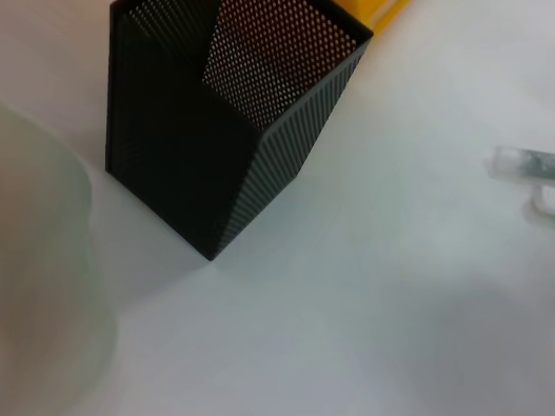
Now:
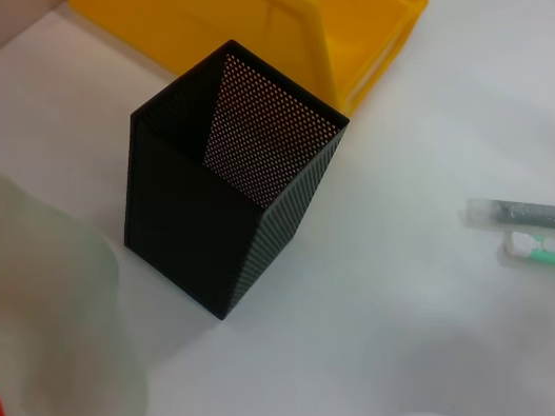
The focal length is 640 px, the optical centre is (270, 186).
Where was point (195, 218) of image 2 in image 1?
[183, 139]
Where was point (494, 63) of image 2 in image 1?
[534, 0]
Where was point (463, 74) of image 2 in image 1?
[500, 9]
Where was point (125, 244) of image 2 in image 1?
[107, 170]
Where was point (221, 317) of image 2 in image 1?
[210, 258]
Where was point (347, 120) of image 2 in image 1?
[370, 33]
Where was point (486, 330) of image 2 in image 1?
[505, 291]
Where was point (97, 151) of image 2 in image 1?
[81, 63]
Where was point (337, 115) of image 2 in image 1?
[359, 26]
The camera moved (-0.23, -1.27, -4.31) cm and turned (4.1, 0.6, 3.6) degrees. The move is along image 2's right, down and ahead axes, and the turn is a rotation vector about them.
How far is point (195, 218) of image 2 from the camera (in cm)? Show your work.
In image 1: (183, 139)
Lens distortion: small
Corrected for the turn = (183, 139) rotated by (-4.1, -0.6, -3.6) degrees = (175, 191)
Parallax in y = 191 - 218 = -27 px
Pixels from centre = 191 - 186 = 5 px
Depth = (focal length · move down - pixels from centre · move ahead) / parallax = (640 · (-1.27) - 5 · (-4.31)) / (-27) = (-812.8 - (-21.55)) / (-27) = -791.25 / (-27) = 29.3 cm
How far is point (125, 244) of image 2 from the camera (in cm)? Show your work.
In image 1: (107, 170)
Lens distortion: small
Corrected for the turn = (107, 170) rotated by (-4.1, -0.6, -3.6) degrees = (100, 226)
Parallax in x = 100 - 125 = -25 px
Pixels from centre = 100 - 270 = -170 px
Depth = (focal length · move right - pixels from centre · move ahead) / parallax = (640 · (-0.23) - (-170) · (-4.31)) / (-25) = (-147.2 - 732.7) / (-25) = -879.9 / (-25) = 35.2 cm
